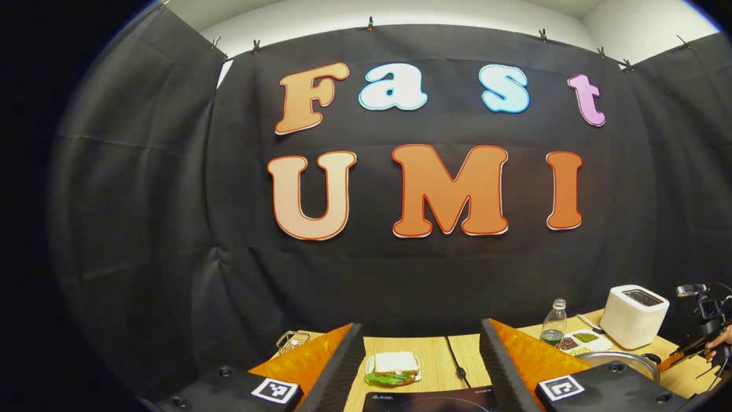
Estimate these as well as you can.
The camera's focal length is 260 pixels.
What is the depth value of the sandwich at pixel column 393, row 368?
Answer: approximately 47.3cm
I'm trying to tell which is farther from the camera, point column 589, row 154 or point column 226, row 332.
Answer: point column 226, row 332
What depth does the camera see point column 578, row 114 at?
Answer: approximately 59.8cm
